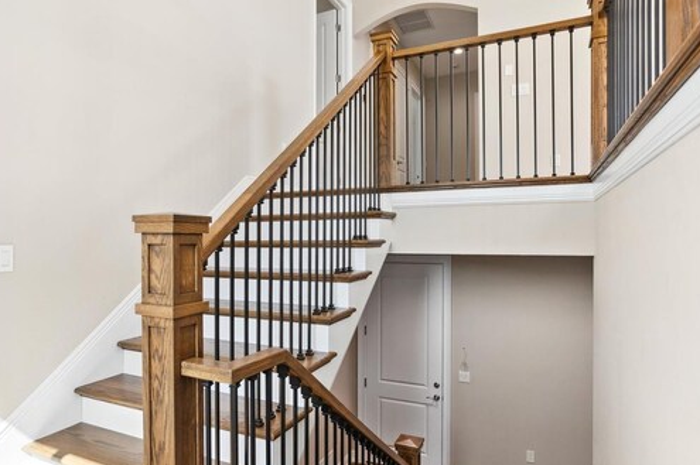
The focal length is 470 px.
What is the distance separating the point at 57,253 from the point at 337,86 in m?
3.66

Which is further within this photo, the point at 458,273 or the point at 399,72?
the point at 399,72

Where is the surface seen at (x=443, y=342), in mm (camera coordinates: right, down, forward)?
(926, 1107, 4744)

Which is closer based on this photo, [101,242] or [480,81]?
[101,242]

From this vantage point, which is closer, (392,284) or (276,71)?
(276,71)

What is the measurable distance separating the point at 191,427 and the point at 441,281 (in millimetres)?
3809

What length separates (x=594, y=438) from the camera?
8.73ft

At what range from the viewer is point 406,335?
494 cm

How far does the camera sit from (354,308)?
8.13 ft

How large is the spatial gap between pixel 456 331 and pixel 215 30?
11.1ft

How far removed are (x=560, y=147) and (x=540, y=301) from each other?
4.48ft

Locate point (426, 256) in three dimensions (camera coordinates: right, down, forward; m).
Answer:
(0.76, 0.25, 4.79)

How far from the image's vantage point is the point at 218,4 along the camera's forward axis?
3.19 m

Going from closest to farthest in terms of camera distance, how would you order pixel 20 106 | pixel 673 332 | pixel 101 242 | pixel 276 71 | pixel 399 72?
pixel 673 332
pixel 20 106
pixel 101 242
pixel 276 71
pixel 399 72

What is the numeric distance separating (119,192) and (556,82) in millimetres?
3600

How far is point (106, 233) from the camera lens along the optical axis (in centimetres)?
230

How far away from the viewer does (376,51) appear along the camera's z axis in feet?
10.5

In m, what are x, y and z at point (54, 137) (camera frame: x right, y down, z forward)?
(-1.32, -0.42, 2.05)

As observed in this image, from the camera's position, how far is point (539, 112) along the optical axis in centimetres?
429

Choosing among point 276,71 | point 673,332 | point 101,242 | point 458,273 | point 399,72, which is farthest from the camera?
point 399,72

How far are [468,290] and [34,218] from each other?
372 centimetres

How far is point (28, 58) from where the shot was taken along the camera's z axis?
6.46ft

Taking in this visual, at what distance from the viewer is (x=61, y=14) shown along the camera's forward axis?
211cm
